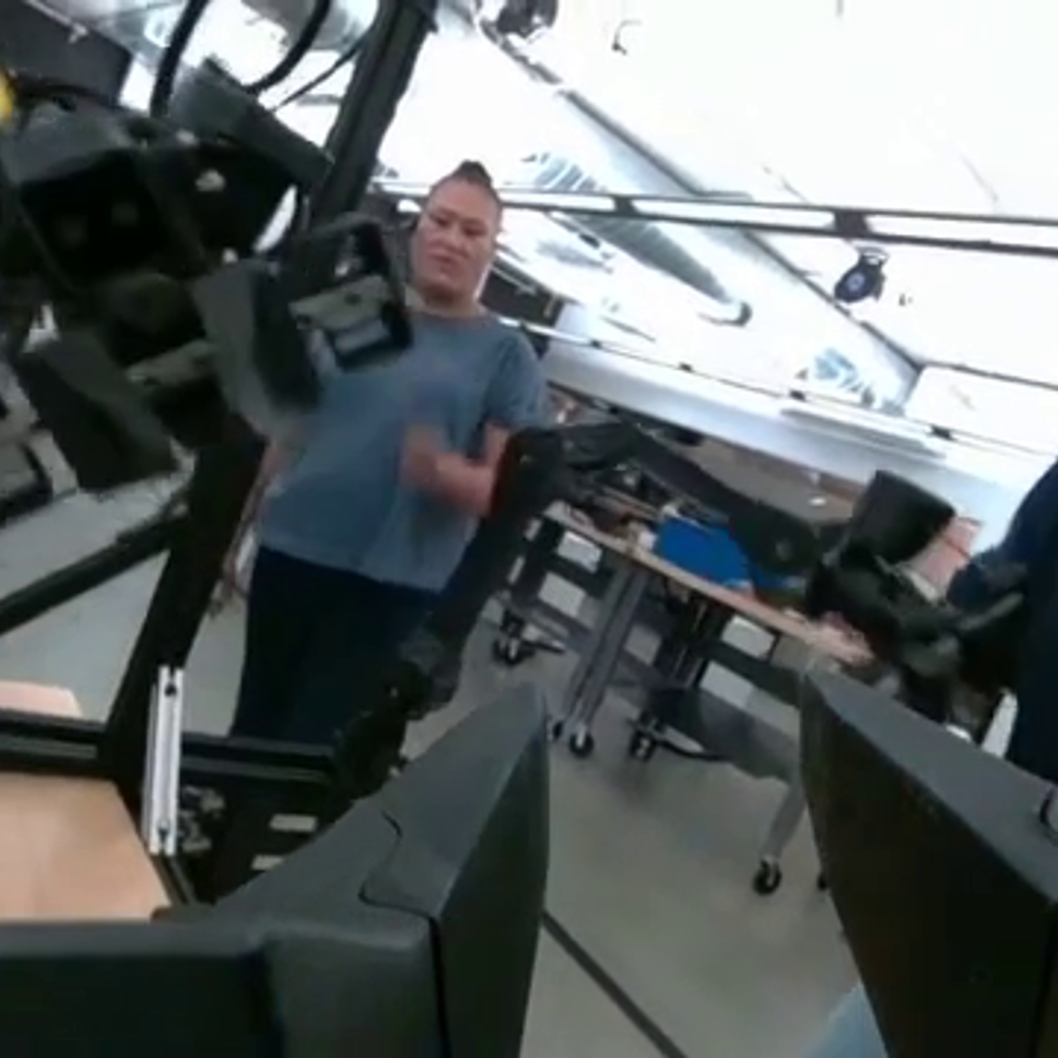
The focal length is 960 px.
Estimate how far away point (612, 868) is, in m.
3.090
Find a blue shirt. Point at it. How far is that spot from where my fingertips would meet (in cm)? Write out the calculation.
Where the fingertips would meet: at (666, 705), depth ≈ 11.0 cm
Blue shirt: at (351, 518), depth ≈ 147.1 cm
Ahead = object depth − fingertip depth = 147.1 − 11.0 = 136.1 cm
Right of the fingertips ≈ -36.0 cm
Down from the fingertips ≈ -5.0 cm
Total distance = √(ahead² + right² + down²) = √(136.1² + (-36.0)² + (-5.0)²) = 140.9 cm
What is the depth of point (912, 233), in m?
2.973
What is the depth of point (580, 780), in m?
3.791
